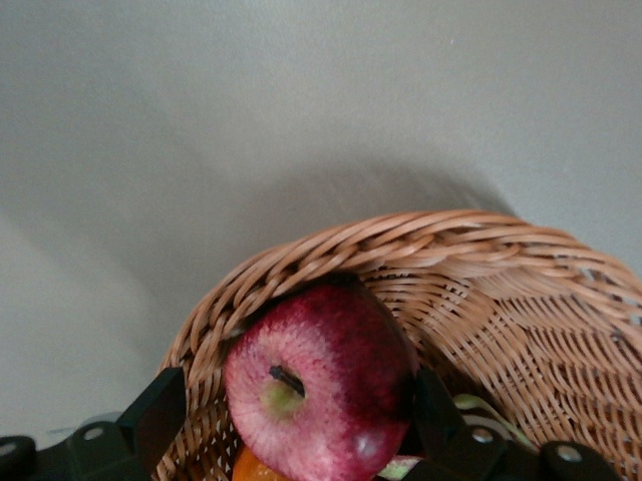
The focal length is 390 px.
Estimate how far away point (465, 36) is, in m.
0.181
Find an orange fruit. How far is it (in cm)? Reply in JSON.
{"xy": [248, 463], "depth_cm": 17.4}
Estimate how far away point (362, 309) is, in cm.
14.0
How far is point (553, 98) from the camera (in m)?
0.187
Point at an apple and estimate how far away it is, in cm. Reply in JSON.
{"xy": [319, 373], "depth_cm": 12.9}
